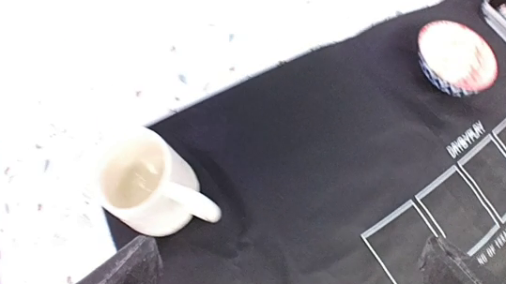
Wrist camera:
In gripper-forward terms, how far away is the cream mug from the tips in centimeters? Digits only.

14.1

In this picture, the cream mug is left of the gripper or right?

left

